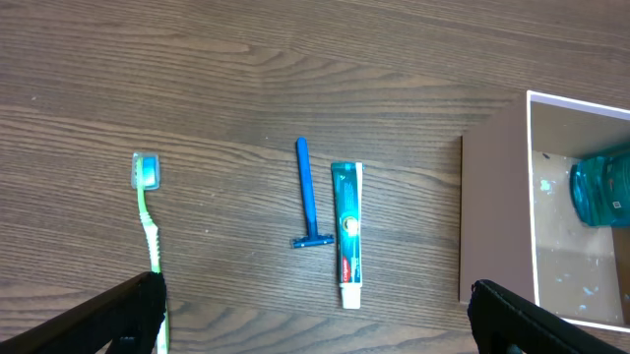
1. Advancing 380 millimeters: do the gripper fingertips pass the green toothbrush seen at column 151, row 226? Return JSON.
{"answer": true}
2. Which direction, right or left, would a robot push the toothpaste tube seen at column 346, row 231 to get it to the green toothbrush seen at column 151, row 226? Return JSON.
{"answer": "left"}
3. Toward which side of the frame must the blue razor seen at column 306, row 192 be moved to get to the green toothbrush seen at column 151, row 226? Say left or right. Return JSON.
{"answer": "left"}
